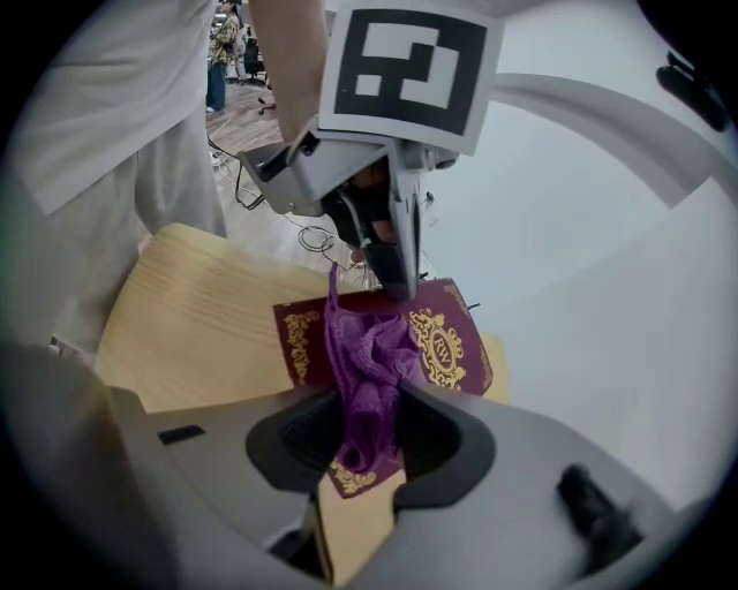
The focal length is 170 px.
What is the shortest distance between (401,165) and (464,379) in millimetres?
202

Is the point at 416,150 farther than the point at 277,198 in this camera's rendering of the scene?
No

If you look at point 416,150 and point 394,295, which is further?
point 394,295

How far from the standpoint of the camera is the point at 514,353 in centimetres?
39.4

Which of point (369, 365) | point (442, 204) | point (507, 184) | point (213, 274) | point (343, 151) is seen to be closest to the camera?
point (343, 151)

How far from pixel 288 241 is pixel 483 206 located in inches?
44.78

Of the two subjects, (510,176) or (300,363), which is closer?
(300,363)

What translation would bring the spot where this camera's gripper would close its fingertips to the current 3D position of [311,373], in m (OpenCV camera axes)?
(-0.036, 0.003, 0.008)

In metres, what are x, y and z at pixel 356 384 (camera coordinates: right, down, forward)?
(-0.009, 0.052, 0.095)

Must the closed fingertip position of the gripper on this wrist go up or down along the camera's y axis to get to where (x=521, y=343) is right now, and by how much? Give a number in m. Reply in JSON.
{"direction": "down", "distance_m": 0.083}

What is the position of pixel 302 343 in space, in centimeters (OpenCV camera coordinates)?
(-4.8, 3.4, 11.3)

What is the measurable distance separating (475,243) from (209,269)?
931 millimetres

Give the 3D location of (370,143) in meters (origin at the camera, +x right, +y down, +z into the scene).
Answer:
(0.000, -0.062, 0.059)

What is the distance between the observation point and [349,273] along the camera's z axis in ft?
3.367

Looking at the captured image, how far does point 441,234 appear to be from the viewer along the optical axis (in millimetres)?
1046

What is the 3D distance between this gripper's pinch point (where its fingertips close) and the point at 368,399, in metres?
0.023

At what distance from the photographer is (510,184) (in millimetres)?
618

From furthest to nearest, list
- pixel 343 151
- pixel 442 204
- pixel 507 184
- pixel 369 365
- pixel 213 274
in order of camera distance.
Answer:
pixel 442 204 > pixel 507 184 > pixel 213 274 > pixel 369 365 > pixel 343 151

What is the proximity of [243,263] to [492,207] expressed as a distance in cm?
98.5

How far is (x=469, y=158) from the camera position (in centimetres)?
94.5

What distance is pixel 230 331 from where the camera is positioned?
0.134 m

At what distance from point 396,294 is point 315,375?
3.69 inches

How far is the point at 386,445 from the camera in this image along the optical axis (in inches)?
3.15

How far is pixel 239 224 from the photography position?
903 millimetres

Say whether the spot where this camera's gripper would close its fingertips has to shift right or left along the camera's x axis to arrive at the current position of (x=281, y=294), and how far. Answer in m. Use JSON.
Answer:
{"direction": "left", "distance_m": 0.086}

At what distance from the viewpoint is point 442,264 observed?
3.107ft

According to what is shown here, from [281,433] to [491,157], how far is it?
1.345m
